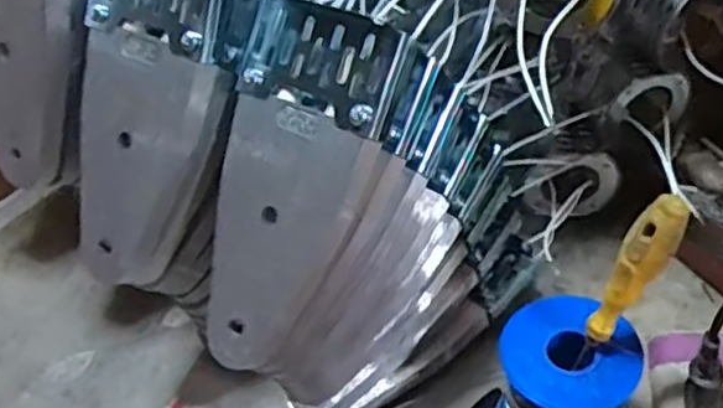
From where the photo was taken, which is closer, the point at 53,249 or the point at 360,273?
the point at 360,273

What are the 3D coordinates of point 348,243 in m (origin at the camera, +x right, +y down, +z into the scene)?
(-0.005, 0.017, 0.329)

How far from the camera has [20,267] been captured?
529mm

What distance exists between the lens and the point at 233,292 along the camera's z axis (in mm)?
339

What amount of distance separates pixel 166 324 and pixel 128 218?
134 millimetres

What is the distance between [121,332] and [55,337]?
40 mm

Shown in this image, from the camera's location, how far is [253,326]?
33.2 cm

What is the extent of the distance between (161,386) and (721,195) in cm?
35.3

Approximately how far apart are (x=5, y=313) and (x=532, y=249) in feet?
1.08

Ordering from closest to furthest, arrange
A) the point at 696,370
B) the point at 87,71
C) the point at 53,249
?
1. the point at 696,370
2. the point at 87,71
3. the point at 53,249

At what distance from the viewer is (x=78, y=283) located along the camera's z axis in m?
0.51

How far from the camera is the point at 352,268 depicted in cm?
34.1

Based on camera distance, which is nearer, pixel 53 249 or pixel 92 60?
pixel 92 60

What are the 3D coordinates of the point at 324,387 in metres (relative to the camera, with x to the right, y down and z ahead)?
(-0.018, 0.092, 0.383)

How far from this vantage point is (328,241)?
1.048ft

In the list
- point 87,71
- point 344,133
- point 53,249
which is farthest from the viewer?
point 53,249

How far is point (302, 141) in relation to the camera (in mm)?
325

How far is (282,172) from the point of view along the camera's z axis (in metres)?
0.33

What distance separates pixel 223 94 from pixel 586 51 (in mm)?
207

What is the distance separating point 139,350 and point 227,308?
15.1 cm

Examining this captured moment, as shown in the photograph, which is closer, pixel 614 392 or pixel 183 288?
pixel 614 392

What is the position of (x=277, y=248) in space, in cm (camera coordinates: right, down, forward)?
(-3.6, 1.9, 33.0)

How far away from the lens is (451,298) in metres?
0.41
